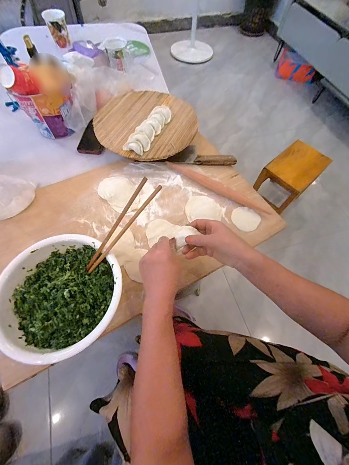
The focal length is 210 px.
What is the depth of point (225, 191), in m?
0.560
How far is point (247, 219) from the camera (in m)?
0.536
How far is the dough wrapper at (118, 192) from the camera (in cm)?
55.3
